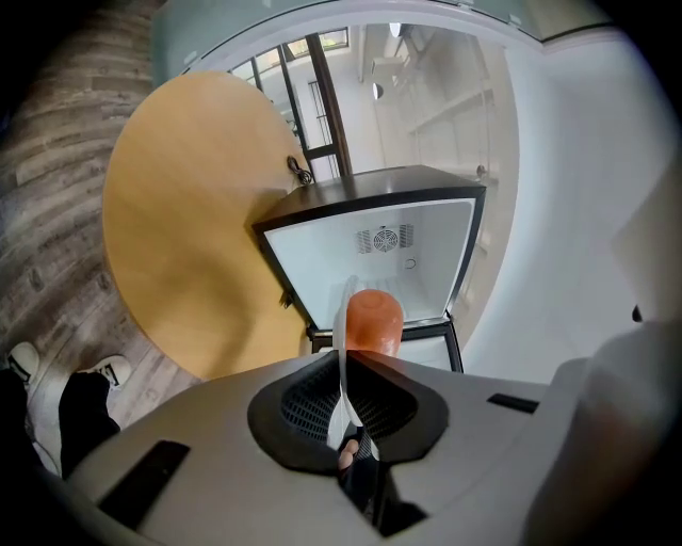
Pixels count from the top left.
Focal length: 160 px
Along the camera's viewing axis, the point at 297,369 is 7.8 cm out.
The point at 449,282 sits 38.5 cm from the camera.
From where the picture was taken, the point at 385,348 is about 11.5 cm away.
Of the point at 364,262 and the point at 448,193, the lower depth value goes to the point at 448,193.
